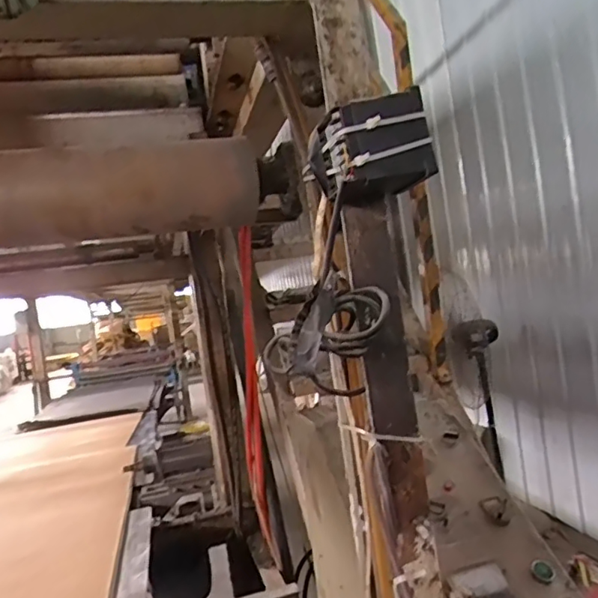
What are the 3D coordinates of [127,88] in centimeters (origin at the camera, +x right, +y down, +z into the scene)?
(-37.3, -45.8, 117.6)

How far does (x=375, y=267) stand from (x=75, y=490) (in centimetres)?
233.7

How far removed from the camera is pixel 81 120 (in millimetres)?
1092

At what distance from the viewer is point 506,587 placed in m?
0.682

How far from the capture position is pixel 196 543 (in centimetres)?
170.0

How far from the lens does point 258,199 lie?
0.589m

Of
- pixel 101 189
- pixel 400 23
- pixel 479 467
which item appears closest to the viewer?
pixel 101 189

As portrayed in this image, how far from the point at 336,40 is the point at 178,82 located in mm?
847

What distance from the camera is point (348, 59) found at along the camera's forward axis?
48.5cm

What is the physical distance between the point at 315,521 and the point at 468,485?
1.026 ft

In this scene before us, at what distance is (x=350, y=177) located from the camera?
41.4 centimetres

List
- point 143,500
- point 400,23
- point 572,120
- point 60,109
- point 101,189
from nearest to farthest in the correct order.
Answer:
1. point 101,189
2. point 60,109
3. point 400,23
4. point 143,500
5. point 572,120

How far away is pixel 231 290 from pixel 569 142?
1.765m

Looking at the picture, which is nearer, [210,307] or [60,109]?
[60,109]

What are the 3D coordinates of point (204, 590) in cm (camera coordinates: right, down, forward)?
(-29.5, 90.6, 167.8)

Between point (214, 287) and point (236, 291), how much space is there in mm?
74

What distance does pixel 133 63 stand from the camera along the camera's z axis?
1185 millimetres

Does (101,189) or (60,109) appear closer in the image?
(101,189)

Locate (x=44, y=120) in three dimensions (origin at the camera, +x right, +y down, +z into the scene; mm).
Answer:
(-515, -362, 1093)

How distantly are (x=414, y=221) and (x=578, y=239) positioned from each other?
135.0 cm

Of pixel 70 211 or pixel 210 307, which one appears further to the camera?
pixel 210 307

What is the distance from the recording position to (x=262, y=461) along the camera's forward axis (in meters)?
1.623

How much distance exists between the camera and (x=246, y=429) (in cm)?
168.2
